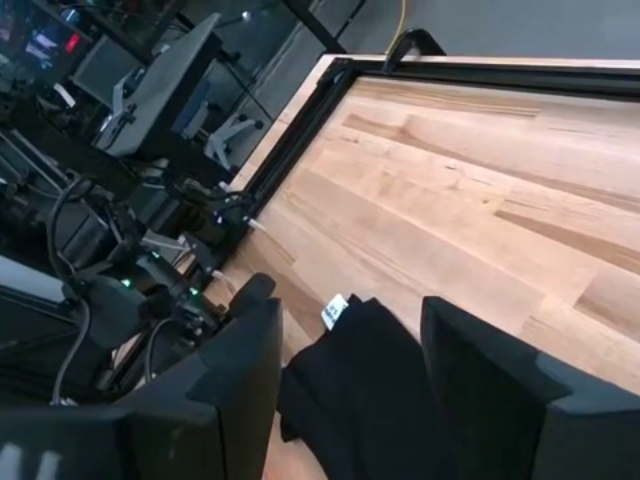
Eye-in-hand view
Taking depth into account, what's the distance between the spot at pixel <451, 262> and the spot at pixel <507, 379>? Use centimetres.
approximately 38.1 cm
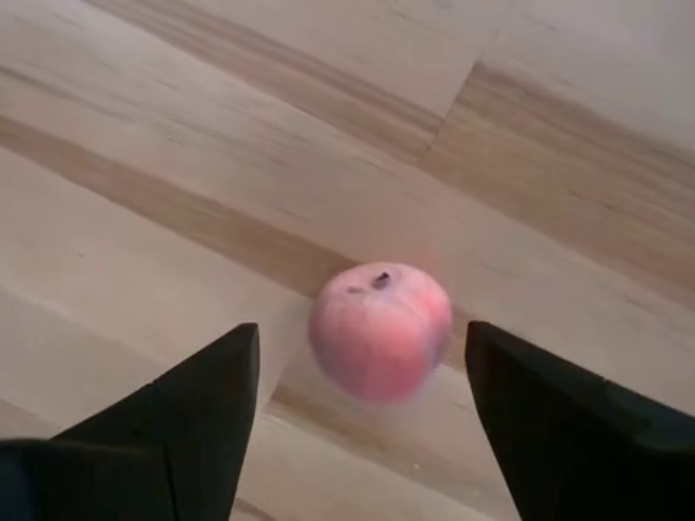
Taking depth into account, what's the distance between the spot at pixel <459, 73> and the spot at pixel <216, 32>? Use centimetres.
approximately 5.6 cm
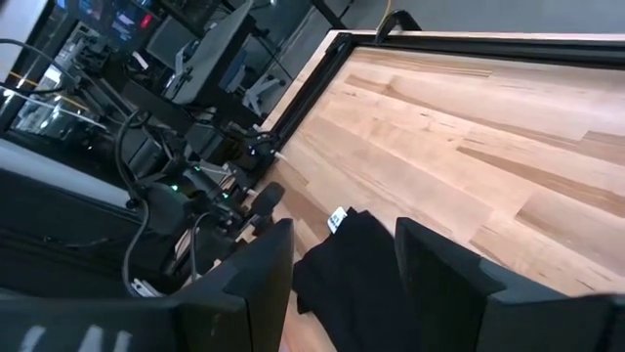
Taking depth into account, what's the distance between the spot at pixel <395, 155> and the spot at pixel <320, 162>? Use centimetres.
approximately 17.8 cm
